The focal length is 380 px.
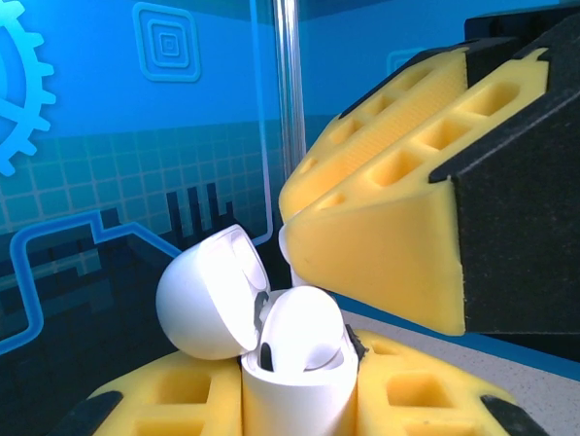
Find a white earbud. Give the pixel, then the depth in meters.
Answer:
(299, 333), 0.077 meters

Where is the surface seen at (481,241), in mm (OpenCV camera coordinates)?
(34, 4, 66)

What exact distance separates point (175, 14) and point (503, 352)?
79.1cm

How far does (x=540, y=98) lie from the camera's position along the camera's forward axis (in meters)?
0.062

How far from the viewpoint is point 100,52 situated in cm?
53.5

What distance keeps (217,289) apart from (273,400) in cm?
2.3

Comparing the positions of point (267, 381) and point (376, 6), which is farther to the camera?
point (376, 6)

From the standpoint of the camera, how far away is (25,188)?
485 millimetres

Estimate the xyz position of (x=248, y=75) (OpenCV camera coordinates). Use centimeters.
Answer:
(-8.3, -28.4, 75.0)

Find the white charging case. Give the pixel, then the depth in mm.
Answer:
[296, 394], 66 mm

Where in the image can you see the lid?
[209,292]

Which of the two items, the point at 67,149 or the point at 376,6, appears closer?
the point at 67,149

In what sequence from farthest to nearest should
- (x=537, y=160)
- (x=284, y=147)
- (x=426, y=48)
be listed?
1. (x=284, y=147)
2. (x=426, y=48)
3. (x=537, y=160)

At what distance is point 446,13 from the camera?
1.987 ft

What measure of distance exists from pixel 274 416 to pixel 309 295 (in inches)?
0.97

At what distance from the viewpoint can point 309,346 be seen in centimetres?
7.6

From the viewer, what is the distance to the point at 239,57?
0.728 m

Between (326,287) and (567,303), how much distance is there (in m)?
0.049

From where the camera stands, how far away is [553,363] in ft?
1.983

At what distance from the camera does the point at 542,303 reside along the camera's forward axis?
74 millimetres
